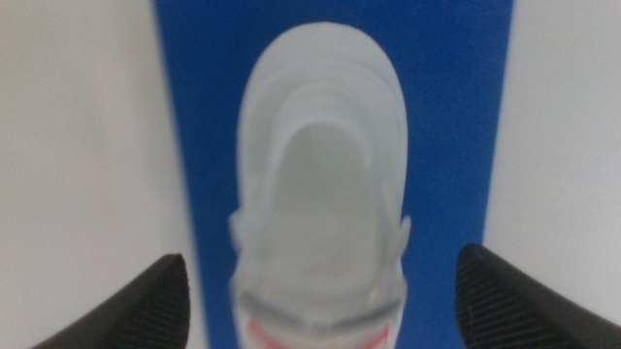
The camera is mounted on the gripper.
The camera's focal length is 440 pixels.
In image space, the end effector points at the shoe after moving up.
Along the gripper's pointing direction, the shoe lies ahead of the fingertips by five centimetres.
